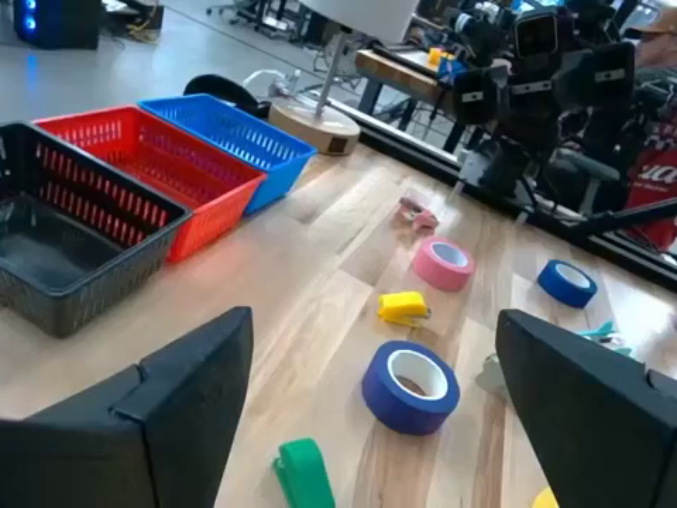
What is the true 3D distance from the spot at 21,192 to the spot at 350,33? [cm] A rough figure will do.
around 44 cm
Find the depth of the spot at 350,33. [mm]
around 601 mm
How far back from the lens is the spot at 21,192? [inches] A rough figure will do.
around 14 in
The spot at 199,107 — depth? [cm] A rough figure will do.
around 51 cm
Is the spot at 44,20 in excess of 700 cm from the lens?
no
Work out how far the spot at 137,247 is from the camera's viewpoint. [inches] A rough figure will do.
around 11 in
